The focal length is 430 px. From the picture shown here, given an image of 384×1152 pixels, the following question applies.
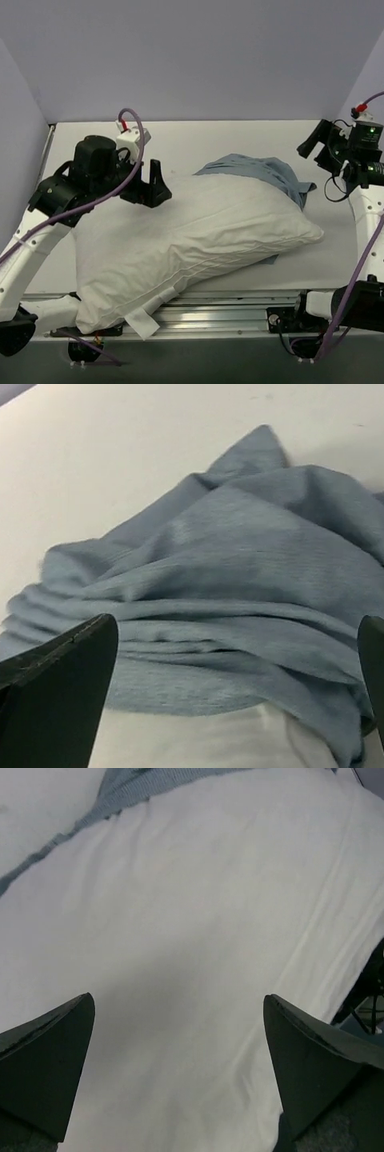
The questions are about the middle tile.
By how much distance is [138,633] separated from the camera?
0.869 ft

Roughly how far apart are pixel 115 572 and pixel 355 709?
7.46 inches

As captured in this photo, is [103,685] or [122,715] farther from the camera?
[122,715]

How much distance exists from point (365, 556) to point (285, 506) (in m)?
0.072

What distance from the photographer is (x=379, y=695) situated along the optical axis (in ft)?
0.395

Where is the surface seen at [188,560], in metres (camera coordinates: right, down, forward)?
(-0.002, -0.010, 0.269)

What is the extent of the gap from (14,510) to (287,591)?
0.476 m

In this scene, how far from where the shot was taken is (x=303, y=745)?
25.2 centimetres

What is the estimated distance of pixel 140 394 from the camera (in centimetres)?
52.7

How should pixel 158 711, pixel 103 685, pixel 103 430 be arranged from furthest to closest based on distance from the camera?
pixel 103 430 > pixel 158 711 > pixel 103 685

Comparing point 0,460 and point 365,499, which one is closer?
point 365,499

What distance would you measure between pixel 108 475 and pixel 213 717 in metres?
0.377

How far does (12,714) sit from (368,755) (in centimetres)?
37.2

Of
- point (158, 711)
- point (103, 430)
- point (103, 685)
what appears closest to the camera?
point (103, 685)

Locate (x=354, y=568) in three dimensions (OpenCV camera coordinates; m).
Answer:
(0.118, -0.005, 0.300)

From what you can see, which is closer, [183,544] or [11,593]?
[183,544]

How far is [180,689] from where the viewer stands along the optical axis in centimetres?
25.4

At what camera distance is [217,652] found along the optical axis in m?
0.260

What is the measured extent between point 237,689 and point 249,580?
2.69 inches

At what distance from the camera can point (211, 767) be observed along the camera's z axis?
9.33 inches

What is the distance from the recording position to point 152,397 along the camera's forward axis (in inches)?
20.34

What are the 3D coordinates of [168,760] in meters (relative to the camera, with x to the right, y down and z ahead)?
(-0.012, 0.103, 0.243)

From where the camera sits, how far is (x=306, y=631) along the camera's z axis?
10.66 inches
